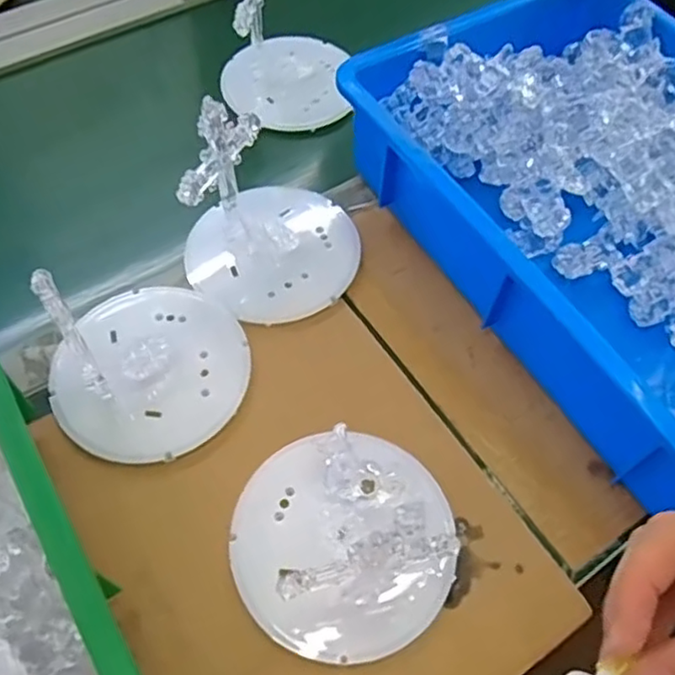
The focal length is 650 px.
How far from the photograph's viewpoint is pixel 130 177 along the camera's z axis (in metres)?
1.039

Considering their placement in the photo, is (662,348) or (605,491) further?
(662,348)

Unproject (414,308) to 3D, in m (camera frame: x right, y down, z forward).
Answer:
(0.056, -0.021, 0.477)

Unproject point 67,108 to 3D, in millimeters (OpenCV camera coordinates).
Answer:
(-405, -343, 975)

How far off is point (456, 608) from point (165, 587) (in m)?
0.168

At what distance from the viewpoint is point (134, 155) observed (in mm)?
1026

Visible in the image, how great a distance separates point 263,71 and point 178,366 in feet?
1.043

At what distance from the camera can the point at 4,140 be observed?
3.129 ft

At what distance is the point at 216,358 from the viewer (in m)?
0.445

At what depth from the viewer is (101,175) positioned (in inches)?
40.47

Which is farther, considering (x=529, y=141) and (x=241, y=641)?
(x=529, y=141)

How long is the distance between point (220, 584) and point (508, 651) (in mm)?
167

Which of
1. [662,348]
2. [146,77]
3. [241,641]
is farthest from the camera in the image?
[146,77]

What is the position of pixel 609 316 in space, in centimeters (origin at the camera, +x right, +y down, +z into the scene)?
(19.8, -1.5, 47.4)

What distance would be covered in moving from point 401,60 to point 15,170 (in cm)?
71.8

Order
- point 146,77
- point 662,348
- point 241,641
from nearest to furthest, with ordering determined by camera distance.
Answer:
point 241,641
point 662,348
point 146,77

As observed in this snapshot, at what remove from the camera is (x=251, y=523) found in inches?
15.35

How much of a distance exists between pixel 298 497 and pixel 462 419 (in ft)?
0.403

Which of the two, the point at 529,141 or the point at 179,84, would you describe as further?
the point at 179,84

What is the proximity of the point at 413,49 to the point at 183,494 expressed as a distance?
1.201 feet

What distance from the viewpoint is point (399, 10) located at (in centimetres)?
111.6

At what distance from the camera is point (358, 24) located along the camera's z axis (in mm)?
1114

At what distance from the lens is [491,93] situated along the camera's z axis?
1.672ft
